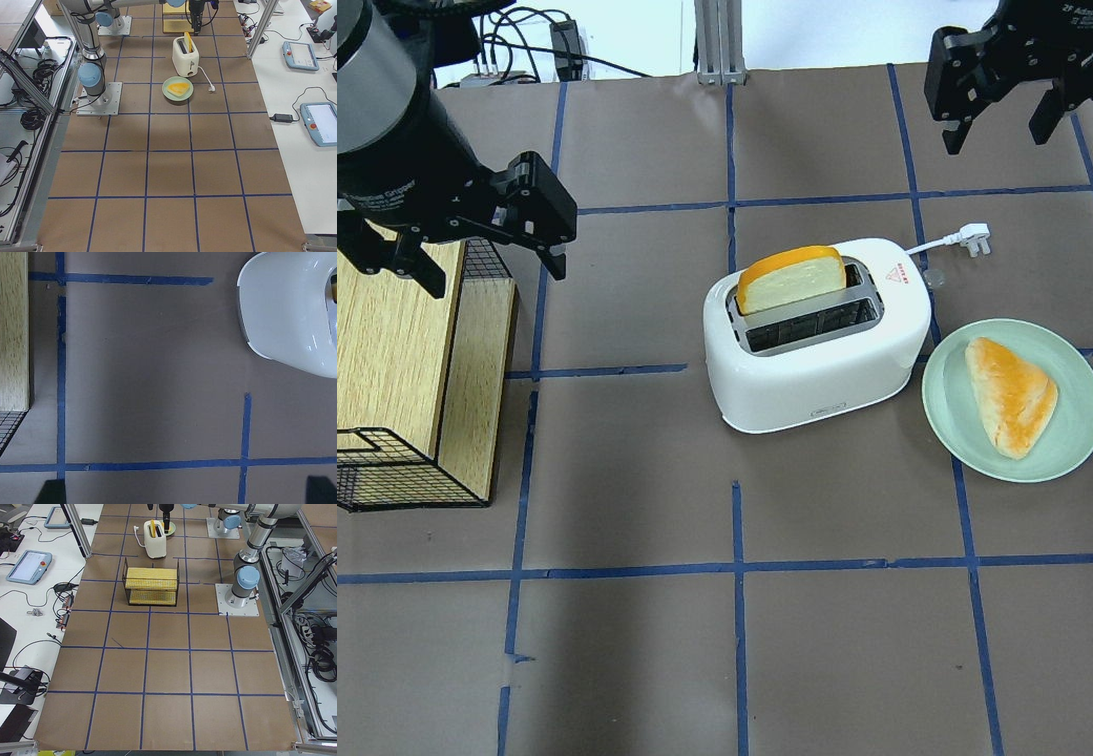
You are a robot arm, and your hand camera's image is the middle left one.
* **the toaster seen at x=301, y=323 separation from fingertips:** 23 cm
